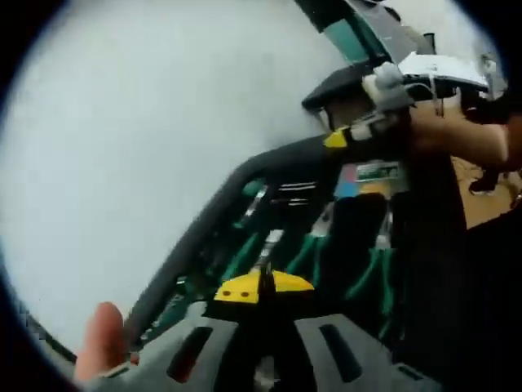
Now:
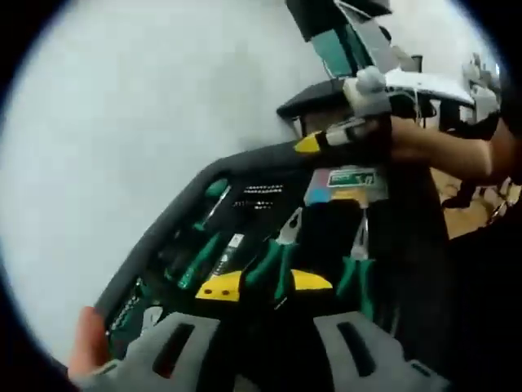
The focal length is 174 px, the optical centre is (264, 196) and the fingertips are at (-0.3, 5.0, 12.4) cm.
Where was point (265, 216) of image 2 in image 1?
[300, 212]
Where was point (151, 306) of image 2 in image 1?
[195, 301]
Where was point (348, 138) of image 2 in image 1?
[371, 133]
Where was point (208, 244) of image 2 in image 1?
[248, 240]
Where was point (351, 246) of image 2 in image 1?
[375, 237]
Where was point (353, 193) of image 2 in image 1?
[378, 187]
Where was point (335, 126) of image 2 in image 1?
[359, 121]
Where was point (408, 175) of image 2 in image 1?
[428, 166]
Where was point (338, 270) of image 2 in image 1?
[365, 260]
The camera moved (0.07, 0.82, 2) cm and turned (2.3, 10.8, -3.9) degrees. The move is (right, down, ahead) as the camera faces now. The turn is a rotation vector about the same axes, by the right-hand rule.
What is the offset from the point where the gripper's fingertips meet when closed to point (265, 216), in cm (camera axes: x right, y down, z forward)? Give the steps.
Match in image 1: (300, 212)
Lens distortion: small
With the camera's turn undone = (300, 212) rotated by (-2.3, -10.8, 3.9) degrees = (265, 220)
Disparity in y = 220 − 216 = 4 px, too small to triangulate
Depth by eye ≈ 22.9 cm
Right of the camera = (x − centre x) × depth ÷ focal length = (265 − 264) × 22.9 ÷ 174 = 0.1 cm
Down from the camera = (y − centre y) × depth ÷ focal length = (216 − 196) × 22.9 ÷ 174 = 2.6 cm
Offset = (right, down, depth) − fingertips = (0.1, 2.6, 22.9) − (-0.3, 5.0, 12.4) = (0.4, -2.4, 10.5) cm
Would the fingertips close on that exact spot? no
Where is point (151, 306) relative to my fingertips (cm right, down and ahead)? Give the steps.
Match in image 1: (195, 301)
Lens distortion: too large to triangulate
Depth by eye ≈ 16.8 cm
Right of the camera ≈ -16.0 cm
Down from the camera ≈ 15.6 cm
Offset = (right, down, depth) − fingertips = (-16.0, 15.6, 16.8) − (-0.3, 5.0, 12.4) = (-15.7, 10.6, 4.4) cm
Would the fingertips close on that exact spot? no
